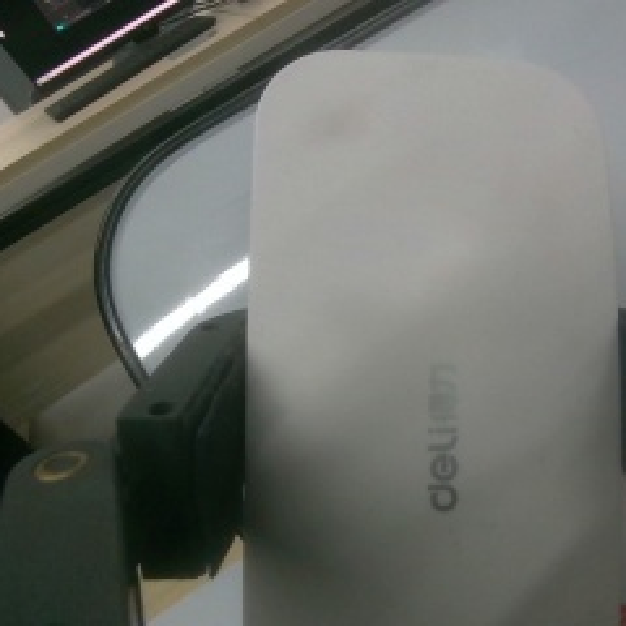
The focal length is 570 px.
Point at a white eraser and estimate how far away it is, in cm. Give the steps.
Pixel: (434, 462)
Edge pixels: (249, 339), (614, 339)
Size in the image = 614 − 249 = 365 px
True size ≈ 6.0 cm
Depth = focal length × true size ÷ size in the image = 570 × 6.0 ÷ 365 = 9.4 cm
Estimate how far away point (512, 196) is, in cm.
9.4
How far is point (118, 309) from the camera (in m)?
0.11
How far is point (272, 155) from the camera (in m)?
0.09
